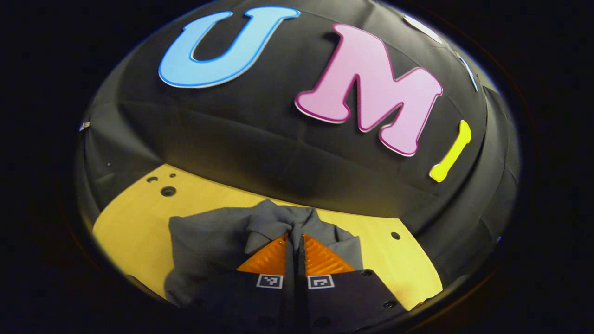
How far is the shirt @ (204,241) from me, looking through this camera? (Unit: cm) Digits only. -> 22.8
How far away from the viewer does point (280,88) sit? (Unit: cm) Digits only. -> 24.8
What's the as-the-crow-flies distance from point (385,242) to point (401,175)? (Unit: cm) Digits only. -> 25.8
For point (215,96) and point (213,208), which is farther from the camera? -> point (213,208)
